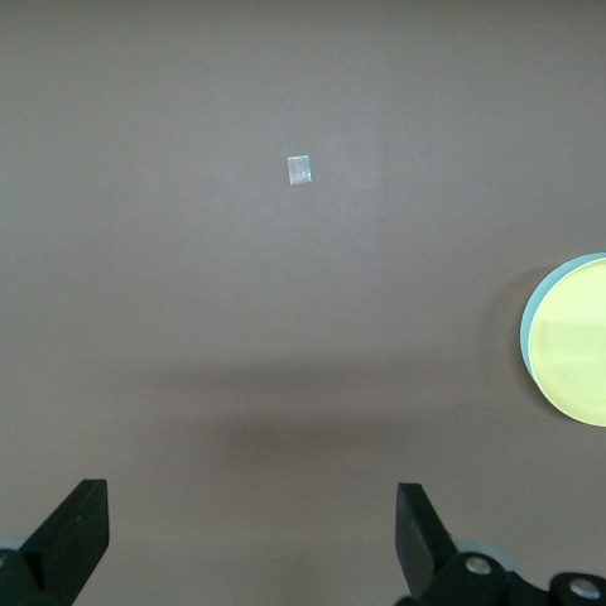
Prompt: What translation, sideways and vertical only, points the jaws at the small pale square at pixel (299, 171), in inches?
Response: 1.1 in right, 7.1 in up.

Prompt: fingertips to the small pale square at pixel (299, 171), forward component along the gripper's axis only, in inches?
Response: 15.5 in.

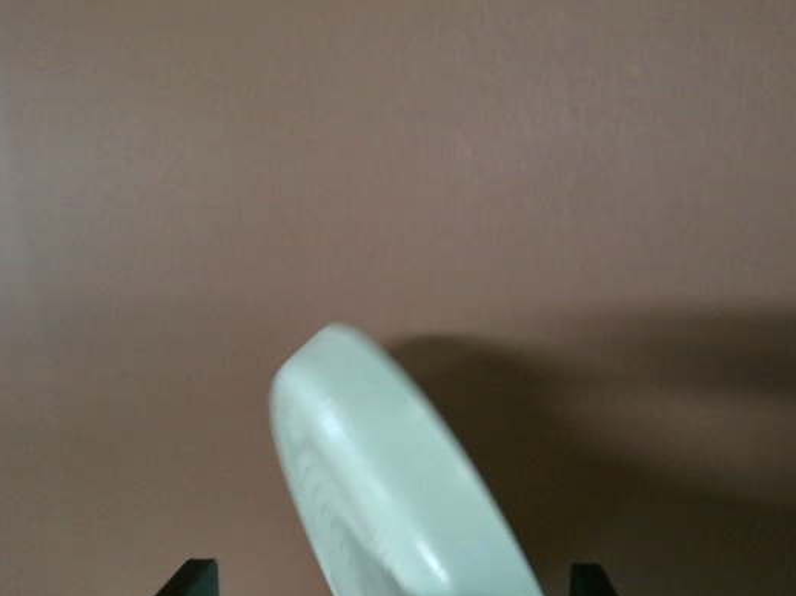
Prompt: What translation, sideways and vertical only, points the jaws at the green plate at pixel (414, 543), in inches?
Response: 0.2 in right, 1.0 in up.

